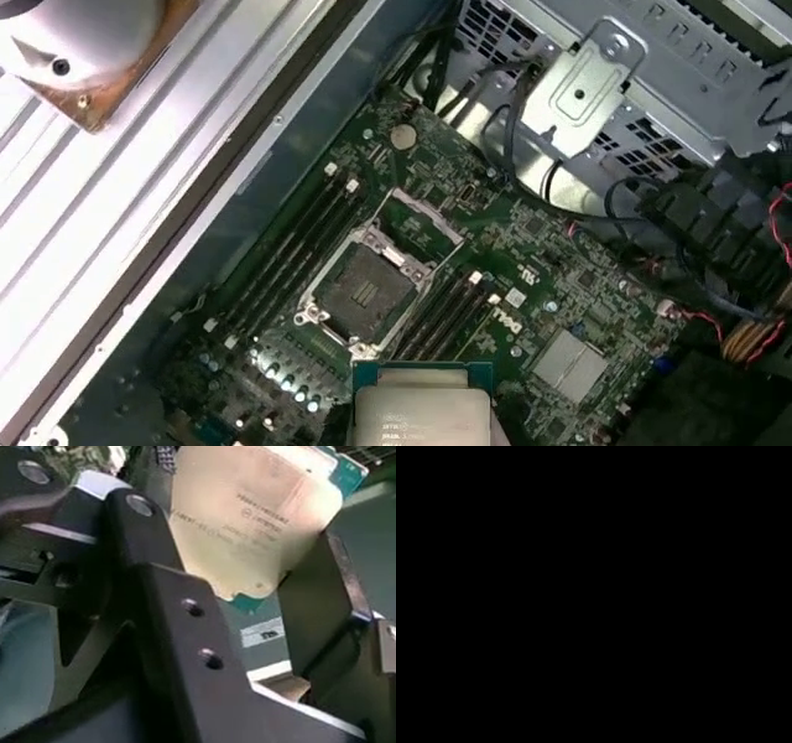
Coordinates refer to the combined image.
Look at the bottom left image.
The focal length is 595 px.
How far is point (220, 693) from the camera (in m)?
0.077
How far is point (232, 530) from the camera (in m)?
0.155
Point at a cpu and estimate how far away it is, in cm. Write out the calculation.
Position in the image: (253, 503)
Edges: (175, 457), (310, 543)
Span in pixels = √((310 - 175)² + (543 - 457)²) = 160 px
True span ≈ 4.2 cm
Depth = focal length · true span / span in pixels = 595 · 4.2 / 160 = 15.6 cm
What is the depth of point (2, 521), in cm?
9.6
